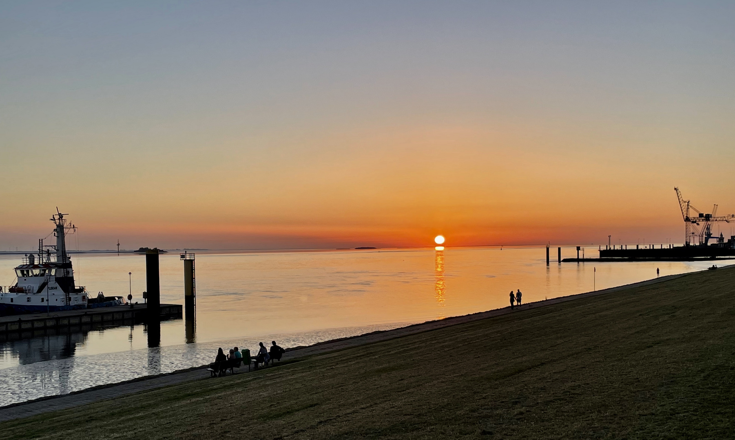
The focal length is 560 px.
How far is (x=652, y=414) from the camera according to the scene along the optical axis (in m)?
10.7

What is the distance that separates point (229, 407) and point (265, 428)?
11.6ft

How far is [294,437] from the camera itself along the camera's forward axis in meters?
12.2

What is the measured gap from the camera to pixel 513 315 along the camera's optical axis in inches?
1531

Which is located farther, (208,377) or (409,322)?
(409,322)

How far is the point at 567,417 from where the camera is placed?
36.4ft

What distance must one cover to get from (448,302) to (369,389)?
60032mm

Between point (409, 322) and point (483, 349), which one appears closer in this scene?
point (483, 349)

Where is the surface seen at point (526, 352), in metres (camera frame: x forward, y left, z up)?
(19.48, -5.54, -4.63)

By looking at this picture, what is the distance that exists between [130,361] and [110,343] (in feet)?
39.2

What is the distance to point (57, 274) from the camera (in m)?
65.1

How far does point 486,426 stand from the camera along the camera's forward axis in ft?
36.7

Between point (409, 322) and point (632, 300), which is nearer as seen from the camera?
point (632, 300)

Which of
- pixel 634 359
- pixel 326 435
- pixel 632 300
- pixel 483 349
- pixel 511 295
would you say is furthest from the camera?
pixel 511 295

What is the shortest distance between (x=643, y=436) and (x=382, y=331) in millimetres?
33140

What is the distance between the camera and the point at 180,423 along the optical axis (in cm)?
1483

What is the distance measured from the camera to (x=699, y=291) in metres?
29.3

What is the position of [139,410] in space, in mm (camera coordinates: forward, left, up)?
(17562, 7163, -5996)

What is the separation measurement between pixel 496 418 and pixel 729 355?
6.63 m

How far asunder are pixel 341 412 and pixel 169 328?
49.0m

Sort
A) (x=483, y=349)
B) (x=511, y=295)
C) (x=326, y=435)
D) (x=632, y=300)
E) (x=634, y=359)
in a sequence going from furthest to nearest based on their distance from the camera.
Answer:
(x=511, y=295) > (x=632, y=300) > (x=483, y=349) > (x=634, y=359) > (x=326, y=435)

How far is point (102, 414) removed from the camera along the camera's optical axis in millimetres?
17484

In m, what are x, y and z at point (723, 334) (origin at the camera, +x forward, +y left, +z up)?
(16.12, -10.27, -3.31)
